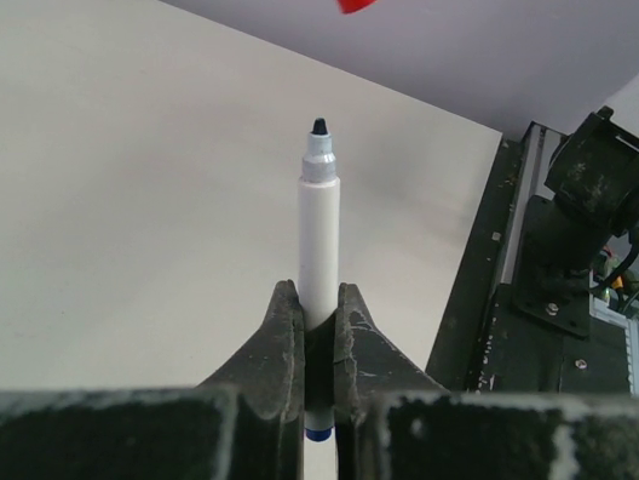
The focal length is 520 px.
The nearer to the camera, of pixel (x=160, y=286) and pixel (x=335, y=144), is pixel (x=160, y=286).
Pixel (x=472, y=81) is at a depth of 75 centimetres.
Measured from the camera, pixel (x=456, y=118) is 73 centimetres away.
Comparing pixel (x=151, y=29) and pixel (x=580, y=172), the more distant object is pixel (x=151, y=29).
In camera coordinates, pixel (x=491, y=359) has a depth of 41 centimetres.
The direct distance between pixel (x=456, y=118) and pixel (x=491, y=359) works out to 43 centimetres.
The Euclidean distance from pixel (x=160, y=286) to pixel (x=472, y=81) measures 56 centimetres.
